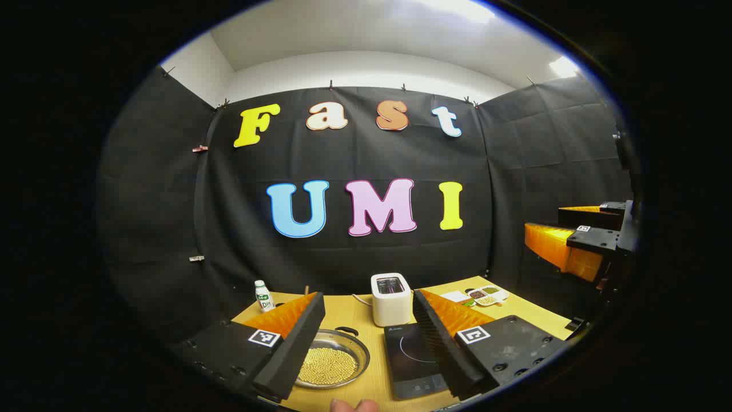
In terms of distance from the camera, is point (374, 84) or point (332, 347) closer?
point (332, 347)

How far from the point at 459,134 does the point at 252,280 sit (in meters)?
1.646

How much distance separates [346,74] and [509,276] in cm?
199.1

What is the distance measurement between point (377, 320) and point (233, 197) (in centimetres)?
101.5

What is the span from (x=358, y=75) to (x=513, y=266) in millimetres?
1876

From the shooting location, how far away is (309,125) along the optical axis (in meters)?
0.935

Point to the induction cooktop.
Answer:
[413,357]

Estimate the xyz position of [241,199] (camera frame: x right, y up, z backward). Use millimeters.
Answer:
(-714, 67, -885)

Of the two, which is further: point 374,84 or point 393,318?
point 374,84

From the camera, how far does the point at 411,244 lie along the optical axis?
3.112 ft

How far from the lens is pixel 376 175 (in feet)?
3.122

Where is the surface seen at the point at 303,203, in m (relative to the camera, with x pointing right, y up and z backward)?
(-0.319, 0.037, -0.925)

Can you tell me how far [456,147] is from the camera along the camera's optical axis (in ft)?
3.220

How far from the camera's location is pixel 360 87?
965 millimetres

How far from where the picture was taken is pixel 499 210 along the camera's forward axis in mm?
963

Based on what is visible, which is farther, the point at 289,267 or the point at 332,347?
the point at 289,267

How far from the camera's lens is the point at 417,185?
962mm

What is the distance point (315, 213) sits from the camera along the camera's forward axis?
0.927 metres
